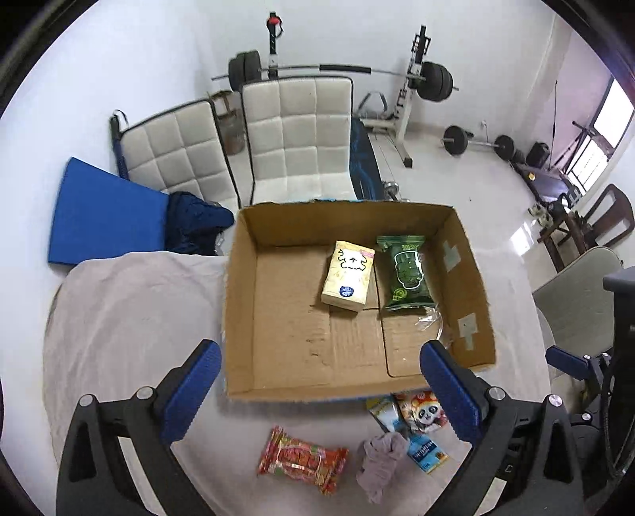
### Range to the spot at (417, 252)?
A) 586 millimetres
B) 370 millimetres
B)

### Looking at this photo, what's the depth of the spot at (341, 345)?
A) 181 millimetres
B) 352 millimetres
B)

### Tell me if the spot at (446, 256) is farther away than the spot at (387, 85).
A) Yes
B) No
B)

### Find the distance between the spot at (470, 92) and the camera.
A) 1472 millimetres
B) 795 millimetres
C) 430 millimetres
A)

### Please identify which of the spot at (122, 164) and the spot at (406, 81) is nearest the camera.
A) the spot at (122, 164)
B) the spot at (406, 81)
A)

### How far is the spot at (446, 256) located from the spot at (406, 81)?
A) 3614 millimetres
B) 1684 millimetres
B)

